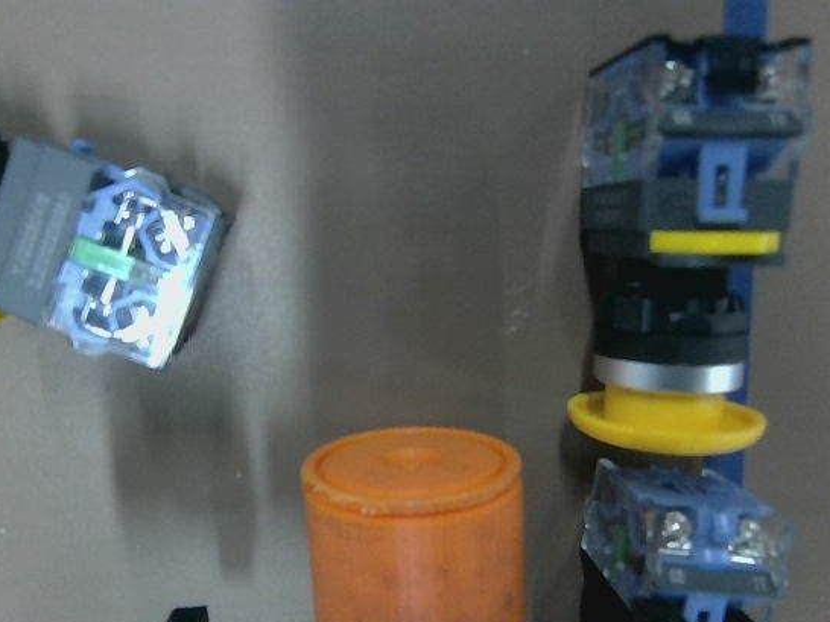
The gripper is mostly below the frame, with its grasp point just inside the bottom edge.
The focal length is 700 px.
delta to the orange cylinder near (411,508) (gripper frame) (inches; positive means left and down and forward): 0.1, -1.4, -1.2
